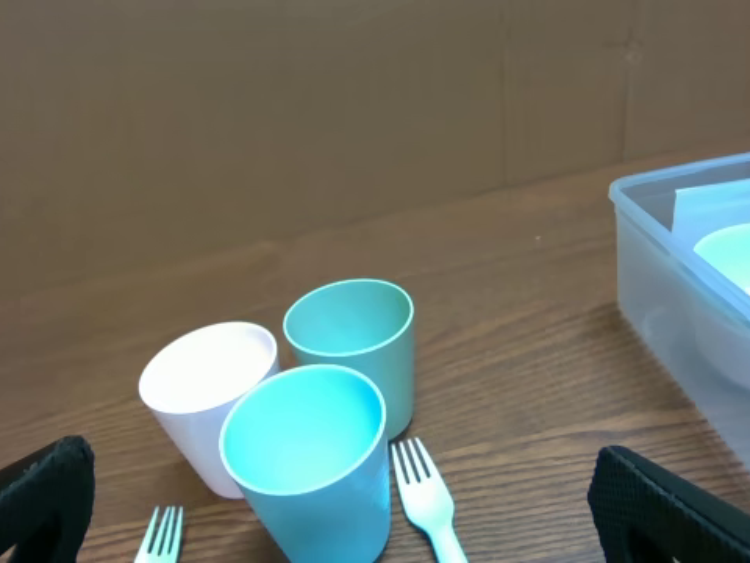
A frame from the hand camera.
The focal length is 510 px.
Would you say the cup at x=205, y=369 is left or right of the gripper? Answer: left
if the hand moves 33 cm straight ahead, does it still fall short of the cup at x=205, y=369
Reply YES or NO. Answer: NO
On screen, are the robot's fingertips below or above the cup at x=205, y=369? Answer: below
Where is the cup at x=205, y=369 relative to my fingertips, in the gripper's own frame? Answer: 8.4 cm to the left, 10.7 cm down, 17.7 cm forward
